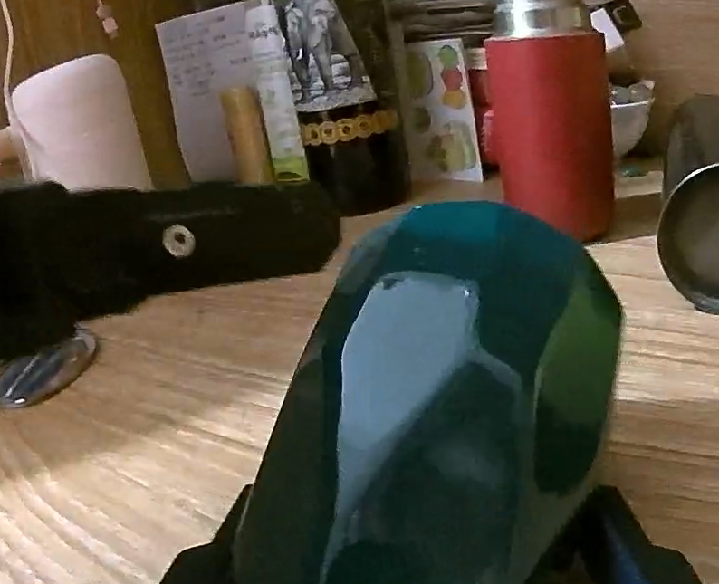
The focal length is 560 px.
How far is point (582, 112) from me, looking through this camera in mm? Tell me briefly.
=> Roughly 242mm from the viewpoint.
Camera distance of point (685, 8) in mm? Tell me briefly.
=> Somewhere near 351mm.
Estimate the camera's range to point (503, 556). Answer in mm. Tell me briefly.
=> 74mm or so.
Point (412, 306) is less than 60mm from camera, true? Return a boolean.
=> false
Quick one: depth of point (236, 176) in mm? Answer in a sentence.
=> That's 466mm.
